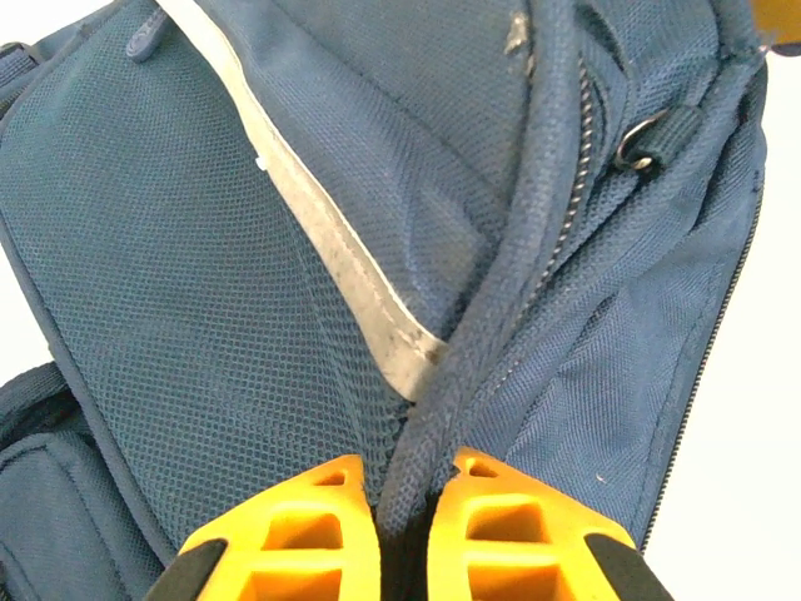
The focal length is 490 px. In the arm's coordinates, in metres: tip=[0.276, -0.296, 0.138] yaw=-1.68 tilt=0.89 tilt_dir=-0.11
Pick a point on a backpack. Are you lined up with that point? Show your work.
Backpack: at (396, 234)
Going straight down, the gripper lands at: (406, 482)
Gap right in the picture ≈ -0.001 m
Gap up in the picture ≈ 0.039 m
Picture right, in the arm's axes = (cos(yaw), sin(yaw)) = (cos(-1.68), sin(-1.68)) = (-0.109, -0.994)
Picture up, in the arm's axes = (-sin(yaw), cos(yaw)) = (0.994, -0.109)
Move = gap right × picture right + gap up × picture up = -0.001 × (-0.109, -0.994) + 0.039 × (0.994, -0.109) = (0.039, -0.003) m
Goal = tip + move = (0.276, -0.296) + (0.039, -0.003) = (0.315, -0.299) m
Length of the move = √(0.039² + (-0.003)²) = 0.039 m
Lined up (within 0.02 m)? 0.039 ≥ 0.02, so no
